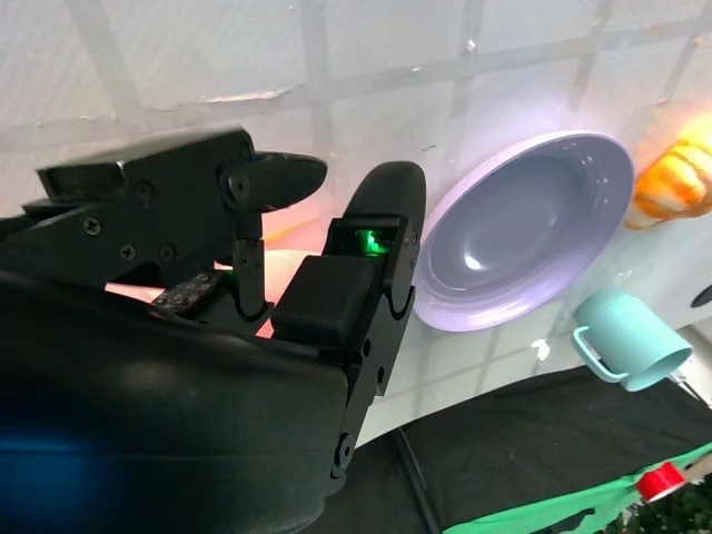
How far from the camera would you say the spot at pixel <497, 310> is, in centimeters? 39.7
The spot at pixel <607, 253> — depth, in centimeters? 45.3
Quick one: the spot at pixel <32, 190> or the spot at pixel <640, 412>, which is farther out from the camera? spot at pixel <640, 412>
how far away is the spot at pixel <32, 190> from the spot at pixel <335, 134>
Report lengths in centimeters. 15.6
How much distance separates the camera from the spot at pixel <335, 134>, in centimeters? 25.4
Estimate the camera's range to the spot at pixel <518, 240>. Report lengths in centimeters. 37.4
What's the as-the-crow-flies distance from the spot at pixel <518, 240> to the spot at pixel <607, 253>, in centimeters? 14.7
